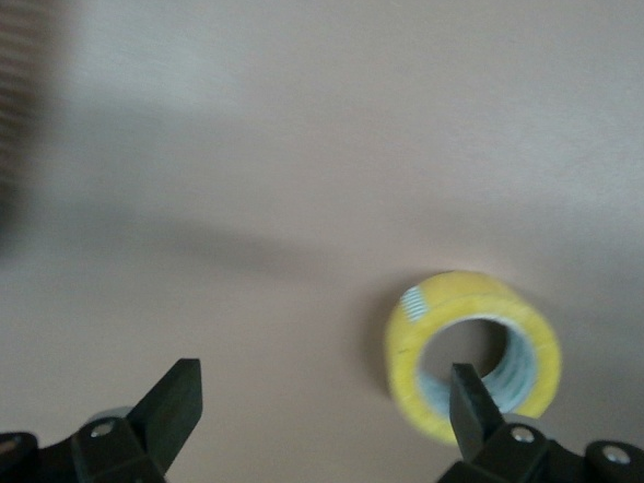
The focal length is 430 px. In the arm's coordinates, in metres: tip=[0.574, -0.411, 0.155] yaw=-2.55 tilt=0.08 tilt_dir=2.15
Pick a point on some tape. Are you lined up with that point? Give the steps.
Tape: pixel (523, 381)
Where the gripper would land: (339, 277)
Gap right in the picture ≈ 0.127 m
Gap up in the picture ≈ -0.068 m
Picture right, in the arm's axes = (cos(yaw), sin(yaw)) = (cos(-2.55), sin(-2.55)) = (-0.830, -0.558)
Picture up, in the arm's axes = (-sin(yaw), cos(yaw)) = (0.558, -0.830)
Move = gap right × picture right + gap up × picture up = 0.127 × (-0.830, -0.558) + (-0.068) × (0.558, -0.830) = (-0.143, -0.014) m
Target = tip + move = (0.574, -0.411) + (-0.143, -0.014) = (0.431, -0.425) m
Distance to move = √((-0.143)² + (-0.014)²) = 0.144 m
Lined up (within 0.02 m)? 0.144 ≥ 0.02, so no
